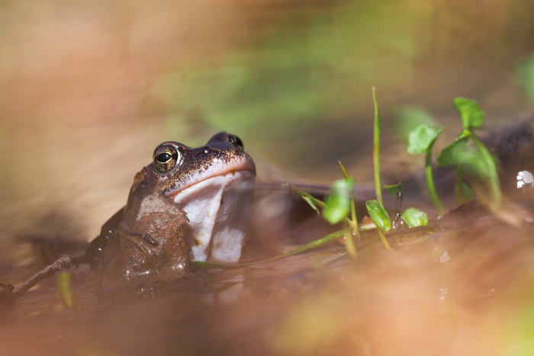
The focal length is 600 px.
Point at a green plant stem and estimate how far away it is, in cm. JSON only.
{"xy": [275, 258], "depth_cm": 15.7}
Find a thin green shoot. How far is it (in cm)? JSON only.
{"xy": [377, 151], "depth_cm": 15.8}
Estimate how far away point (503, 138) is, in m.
0.18
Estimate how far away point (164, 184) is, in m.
0.17
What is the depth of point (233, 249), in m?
0.18
